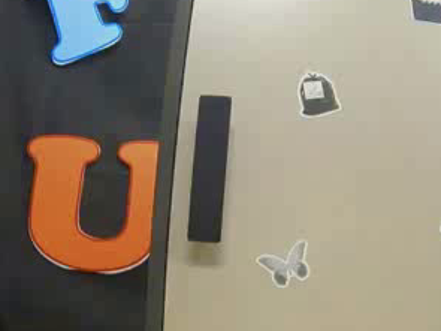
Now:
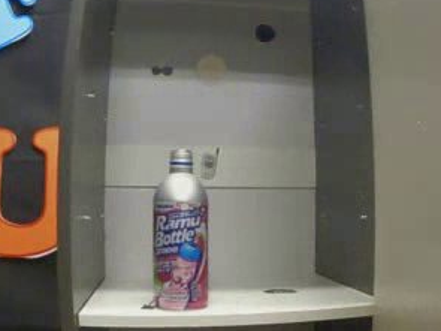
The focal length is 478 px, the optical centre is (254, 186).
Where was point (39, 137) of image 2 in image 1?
[126, 149]
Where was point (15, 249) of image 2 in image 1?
[93, 263]
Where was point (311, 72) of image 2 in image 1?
hidden
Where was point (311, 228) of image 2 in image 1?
hidden
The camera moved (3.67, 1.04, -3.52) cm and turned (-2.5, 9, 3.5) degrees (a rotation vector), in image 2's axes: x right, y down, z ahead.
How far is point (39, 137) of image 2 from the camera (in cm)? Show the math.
In image 1: (126, 149)
Lens distortion: too large to triangulate
Estimated depth ≈ 87.2 cm
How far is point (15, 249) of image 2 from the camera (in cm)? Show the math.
In image 1: (93, 263)
Lens distortion: too large to triangulate
Estimated depth ≈ 83.5 cm
